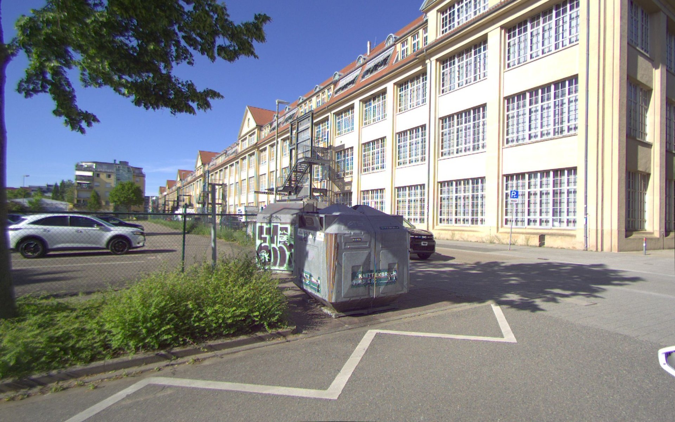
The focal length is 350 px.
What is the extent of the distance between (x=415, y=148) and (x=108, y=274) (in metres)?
28.0

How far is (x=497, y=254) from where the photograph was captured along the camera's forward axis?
1514 centimetres

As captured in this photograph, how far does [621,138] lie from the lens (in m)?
20.2

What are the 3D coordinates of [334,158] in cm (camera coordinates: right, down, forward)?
(-69, -696, 4517)

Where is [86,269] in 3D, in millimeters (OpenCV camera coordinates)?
(-7045, 1497, 9612)

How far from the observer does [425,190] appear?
29.8 metres

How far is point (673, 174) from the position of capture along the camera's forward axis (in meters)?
25.1

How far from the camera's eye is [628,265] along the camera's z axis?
504 inches

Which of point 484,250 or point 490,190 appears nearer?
point 484,250

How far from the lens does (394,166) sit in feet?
113

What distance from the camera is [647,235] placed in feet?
70.6

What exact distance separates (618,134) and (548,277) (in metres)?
15.4

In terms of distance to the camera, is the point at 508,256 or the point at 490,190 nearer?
the point at 508,256

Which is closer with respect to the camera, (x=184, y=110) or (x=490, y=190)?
(x=184, y=110)

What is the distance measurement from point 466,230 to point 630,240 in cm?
956

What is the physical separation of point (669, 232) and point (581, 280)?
71.9ft

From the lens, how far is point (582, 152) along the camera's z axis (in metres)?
19.4

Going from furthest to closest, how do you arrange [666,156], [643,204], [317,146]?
[317,146] → [666,156] → [643,204]

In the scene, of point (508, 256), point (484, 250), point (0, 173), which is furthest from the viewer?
point (484, 250)

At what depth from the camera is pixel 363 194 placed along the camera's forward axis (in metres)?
40.4

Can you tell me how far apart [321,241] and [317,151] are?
3805 cm

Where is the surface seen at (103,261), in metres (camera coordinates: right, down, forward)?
(-7.74, 1.52, 11.33)

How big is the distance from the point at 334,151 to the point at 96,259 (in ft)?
116
